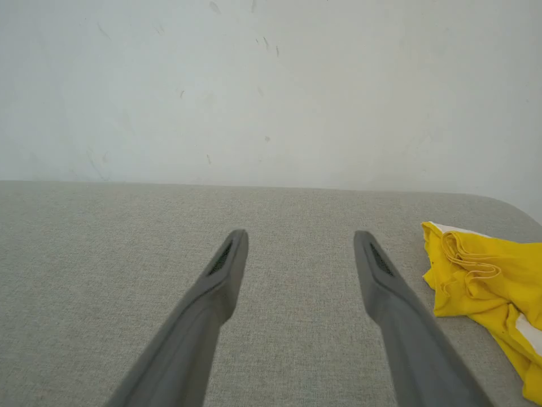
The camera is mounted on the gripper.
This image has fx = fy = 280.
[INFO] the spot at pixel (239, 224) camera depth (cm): 35.3
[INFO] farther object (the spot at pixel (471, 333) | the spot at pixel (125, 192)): spot at pixel (125, 192)
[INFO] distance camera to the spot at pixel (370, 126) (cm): 50.8
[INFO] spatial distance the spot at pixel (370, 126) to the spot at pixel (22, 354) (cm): 53.9
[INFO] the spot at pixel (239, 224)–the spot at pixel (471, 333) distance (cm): 26.1
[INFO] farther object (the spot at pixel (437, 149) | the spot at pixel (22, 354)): spot at pixel (437, 149)
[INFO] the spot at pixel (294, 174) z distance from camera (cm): 58.5
